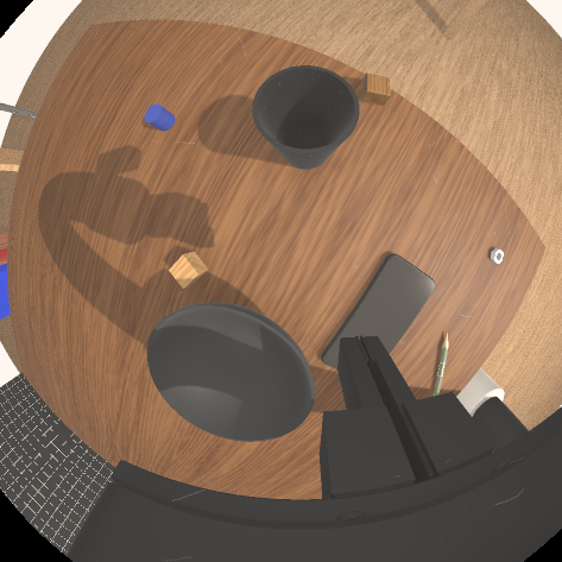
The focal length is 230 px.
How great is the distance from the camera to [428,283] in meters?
0.211

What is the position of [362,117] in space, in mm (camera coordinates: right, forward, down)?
(81, 183, -165)

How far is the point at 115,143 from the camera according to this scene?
8.40 inches

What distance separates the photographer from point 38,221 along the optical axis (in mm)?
259

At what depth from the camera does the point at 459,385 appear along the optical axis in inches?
9.85

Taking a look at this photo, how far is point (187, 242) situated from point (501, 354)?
197.8 centimetres

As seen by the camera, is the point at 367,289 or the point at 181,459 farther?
the point at 181,459

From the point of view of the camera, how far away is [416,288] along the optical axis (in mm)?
214

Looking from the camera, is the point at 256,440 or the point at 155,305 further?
the point at 155,305

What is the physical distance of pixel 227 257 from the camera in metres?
0.235

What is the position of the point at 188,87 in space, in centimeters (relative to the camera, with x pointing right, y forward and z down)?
(-11.5, 18.9, -22.1)

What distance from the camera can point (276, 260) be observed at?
0.230 meters

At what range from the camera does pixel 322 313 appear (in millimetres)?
239

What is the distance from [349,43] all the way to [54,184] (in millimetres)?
1420

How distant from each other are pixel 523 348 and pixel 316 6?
9.270 ft

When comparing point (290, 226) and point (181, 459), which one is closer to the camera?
point (290, 226)

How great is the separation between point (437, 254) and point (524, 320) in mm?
1797
